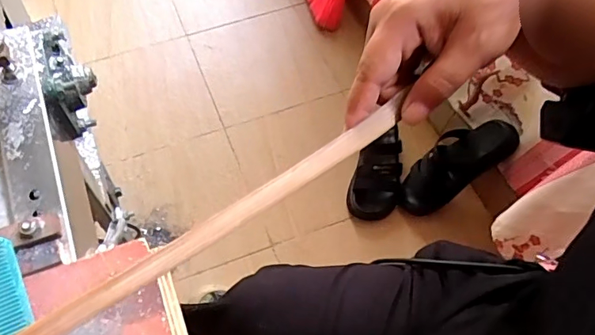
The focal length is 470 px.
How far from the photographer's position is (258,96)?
117.4cm

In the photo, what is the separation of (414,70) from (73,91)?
0.311m

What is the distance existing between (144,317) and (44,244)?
9.1cm

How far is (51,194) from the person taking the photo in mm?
349

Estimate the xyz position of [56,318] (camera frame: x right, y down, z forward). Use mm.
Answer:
(-124, 78, 229)

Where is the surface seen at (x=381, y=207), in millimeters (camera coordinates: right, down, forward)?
(175, 84, 1020)

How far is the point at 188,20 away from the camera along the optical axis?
4.204ft

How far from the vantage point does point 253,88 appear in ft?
3.886

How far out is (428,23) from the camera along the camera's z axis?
0.882 feet

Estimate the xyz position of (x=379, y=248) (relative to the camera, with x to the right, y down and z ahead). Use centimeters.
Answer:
(17.5, 17.6, 104.7)

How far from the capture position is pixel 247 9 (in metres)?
1.315

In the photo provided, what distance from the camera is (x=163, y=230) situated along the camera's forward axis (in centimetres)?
98.6

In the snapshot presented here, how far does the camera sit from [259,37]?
1.281 m

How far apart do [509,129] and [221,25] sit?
0.787 m

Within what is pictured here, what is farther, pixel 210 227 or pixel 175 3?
pixel 175 3

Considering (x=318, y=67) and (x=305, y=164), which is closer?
(x=305, y=164)

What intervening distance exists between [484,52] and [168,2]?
1190mm

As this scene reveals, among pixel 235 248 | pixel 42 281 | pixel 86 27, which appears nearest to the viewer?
pixel 42 281

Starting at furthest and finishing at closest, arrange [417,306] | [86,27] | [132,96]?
[86,27] > [132,96] > [417,306]

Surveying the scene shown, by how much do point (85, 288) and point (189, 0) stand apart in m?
1.149

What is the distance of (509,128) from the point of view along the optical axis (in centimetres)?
91.2

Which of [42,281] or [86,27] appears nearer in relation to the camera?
[42,281]

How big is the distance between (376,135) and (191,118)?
35.17 inches
